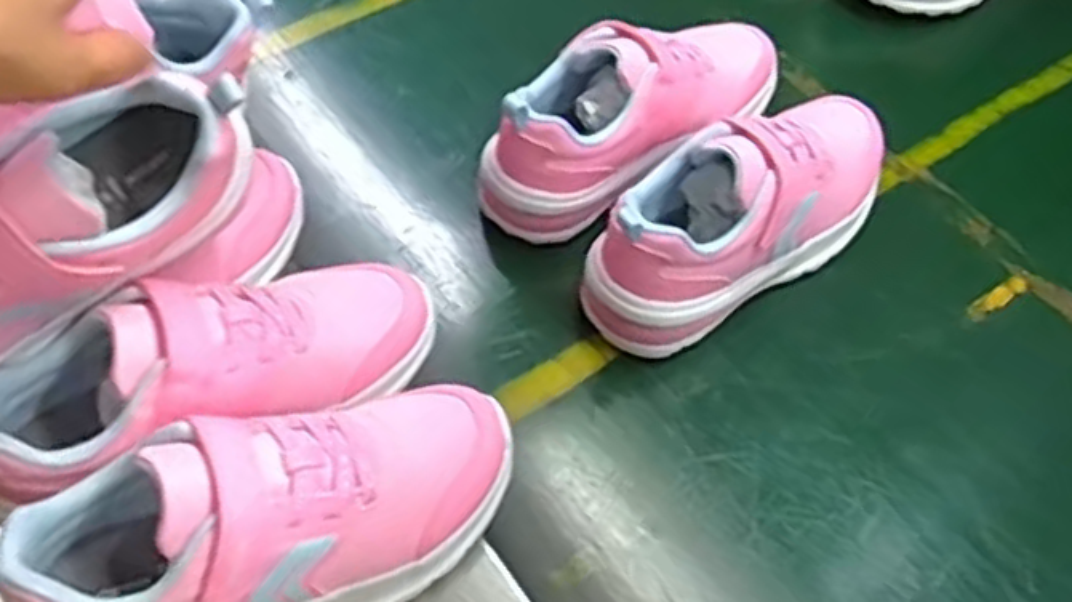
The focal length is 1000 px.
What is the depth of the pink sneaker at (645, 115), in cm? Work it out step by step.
Opposite edges: (483, 214), (763, 30)
Actual size across the line of sight ≈ 22.0 cm
Size in the image = √((763 − 483)² + (214 − 30)²) = 335 px
Depth = focal length × actual size / size in the image = 1000 × 22.0 / 335 = 65.7 cm
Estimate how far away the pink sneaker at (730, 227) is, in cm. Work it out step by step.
Opposite edges: (582, 310), (883, 128)
Actual size across the line of sight ≈ 21.0 cm
Size in the image = √((883 − 582)² + (310 − 128)²) = 352 px
Depth = focal length × actual size / size in the image = 1000 × 21.0 / 352 = 59.7 cm
